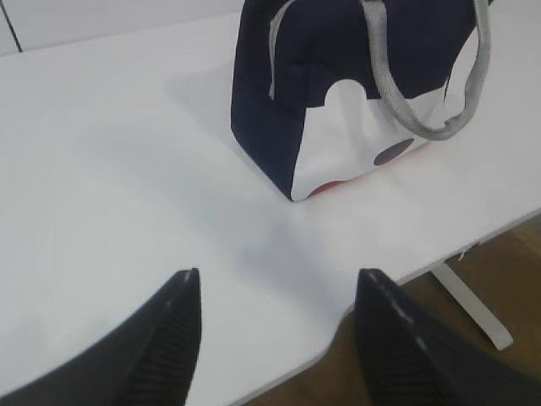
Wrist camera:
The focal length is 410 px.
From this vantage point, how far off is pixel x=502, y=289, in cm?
About 122.9 cm.
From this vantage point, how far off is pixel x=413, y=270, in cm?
About 41.1 cm.
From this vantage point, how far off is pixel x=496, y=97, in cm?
About 61.7 cm.
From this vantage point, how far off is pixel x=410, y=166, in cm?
About 51.1 cm.
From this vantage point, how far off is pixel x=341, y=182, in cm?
About 46.9 cm.
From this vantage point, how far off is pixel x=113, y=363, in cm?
About 7.3 cm.
